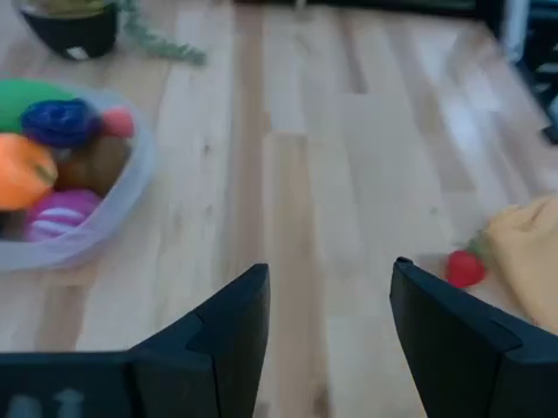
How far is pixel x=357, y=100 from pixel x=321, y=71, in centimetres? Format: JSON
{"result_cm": 6.7}
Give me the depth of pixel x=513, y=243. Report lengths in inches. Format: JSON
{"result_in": 12.5}
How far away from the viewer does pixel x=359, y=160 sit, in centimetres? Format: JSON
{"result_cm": 39.3}
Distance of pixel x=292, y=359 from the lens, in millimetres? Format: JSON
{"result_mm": 269}
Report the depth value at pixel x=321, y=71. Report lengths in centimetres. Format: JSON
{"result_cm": 48.3}
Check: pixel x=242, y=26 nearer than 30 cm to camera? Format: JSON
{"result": false}
